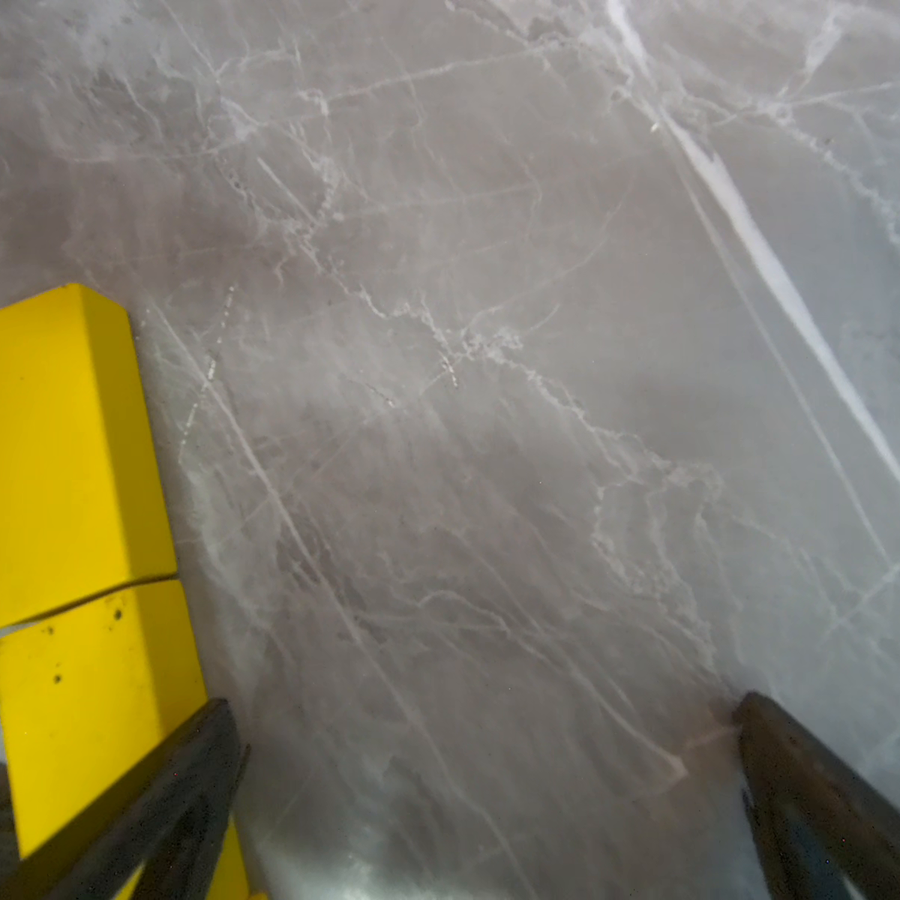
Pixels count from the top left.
> distance gripper fingertips→the yellow corner block near <65, 492>?
From the fingertips, the distance to the yellow corner block near <65, 492> comes to 9.5 cm.
